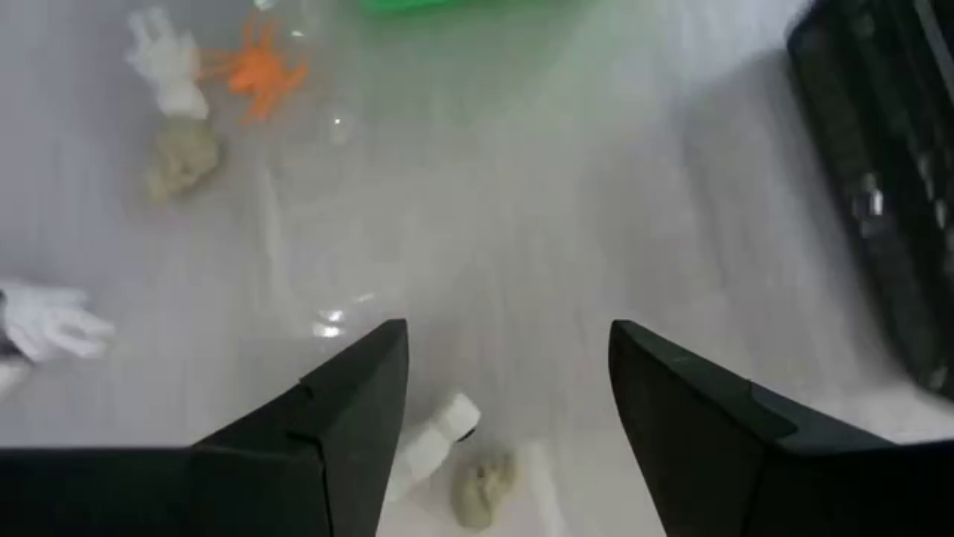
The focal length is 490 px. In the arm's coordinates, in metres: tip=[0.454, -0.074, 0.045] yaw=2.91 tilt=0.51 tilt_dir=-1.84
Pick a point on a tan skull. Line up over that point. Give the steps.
Tan skull: at (483, 488)
Spot straight below the gripper: (504, 346)
Error right in the picture ≈ -0.006 m
Error up in the picture ≈ -0.041 m
Picture right, in the arm's axes = (cos(yaw), sin(yaw)) = (cos(2.91), sin(2.91)) = (-0.973, 0.230)
Picture up, in the arm's axes = (-sin(yaw), cos(yaw)) = (-0.230, -0.973)
Move = error right × picture right + error up × picture up = -0.006 × (-0.973, 0.230) + (-0.041) × (-0.230, -0.973) = (0.015, 0.039) m
Target = tip + move = (0.454, -0.074) + (0.015, 0.039) = (0.469, -0.035) m
Distance to move = √(0.015² + 0.039²) = 0.042 m
Already lined up (within 0.02 m)? 0.042 ≥ 0.02, so no
